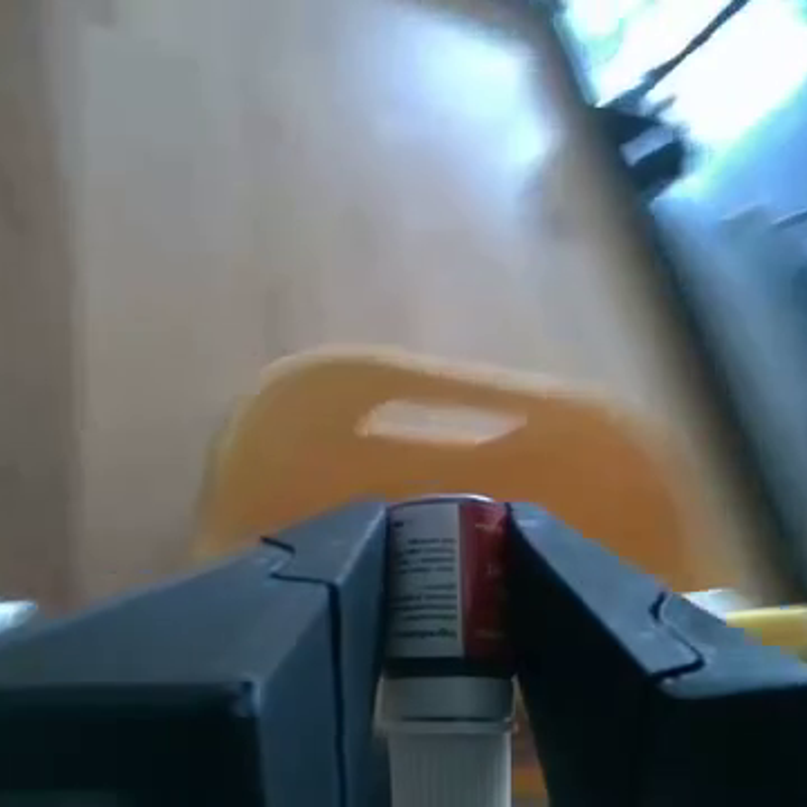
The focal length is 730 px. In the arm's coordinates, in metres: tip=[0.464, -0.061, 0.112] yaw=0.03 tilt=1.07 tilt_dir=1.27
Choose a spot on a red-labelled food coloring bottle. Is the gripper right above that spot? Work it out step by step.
Red-labelled food coloring bottle: at (427, 588)
Spot straight below the gripper: (197, 695)
Offset right in the image ≈ -0.010 m (measured in the arm's xy plane; from this camera angle, the point appears right of the landing spot)
Offset up in the image ≈ -0.014 m (measured in the arm's xy plane; from this camera angle, the point appears above the landing spot)
Image right, in the arm's axes = (cos(yaw), sin(yaw)) = (cos(0.03), sin(0.03)) = (1.000, 0.030)
Image up, in the arm's axes = (-sin(yaw), cos(yaw)) = (-0.030, 1.000)
Move = offset right × image right + offset up × image up = -0.010 × (1.000, 0.030) + (-0.014) × (-0.030, 1.000) = (-0.010, -0.014) m
Goal = tip + move = (0.464, -0.061) + (-0.010, -0.014) = (0.454, -0.075) m
Length of the move = √((-0.010)² + (-0.014)²) = 0.017 m
Lined up (within 0.02 m)? 0.017 < 0.02, so yes
